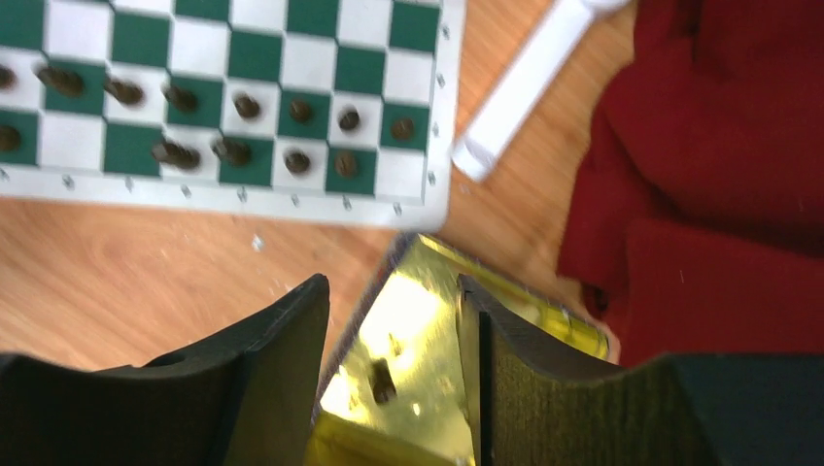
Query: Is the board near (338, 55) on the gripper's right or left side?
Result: left
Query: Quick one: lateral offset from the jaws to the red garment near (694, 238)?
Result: 146 mm right
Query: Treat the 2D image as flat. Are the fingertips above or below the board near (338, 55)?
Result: below
